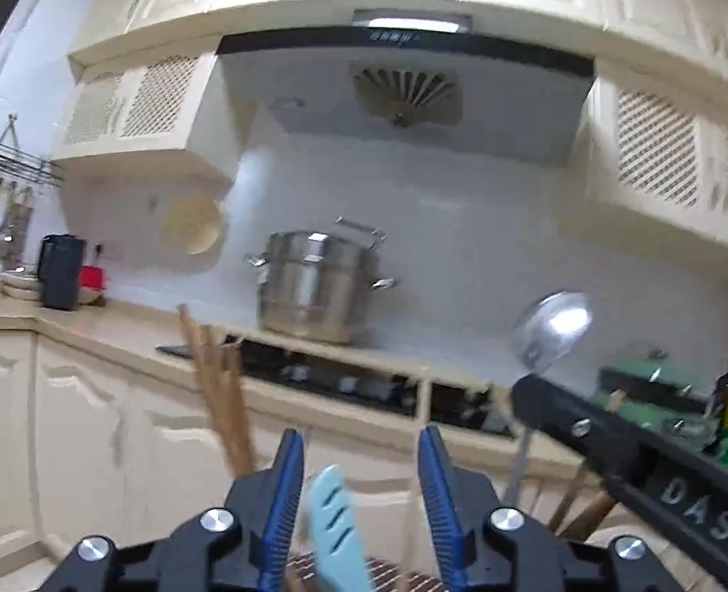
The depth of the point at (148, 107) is 1.162 m.
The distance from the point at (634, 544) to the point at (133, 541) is 1.047 m.
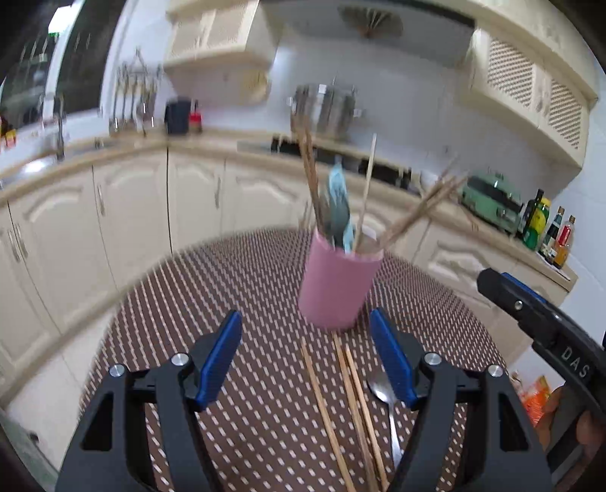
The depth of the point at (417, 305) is 0.345 m.
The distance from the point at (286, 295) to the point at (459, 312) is 0.313 m.
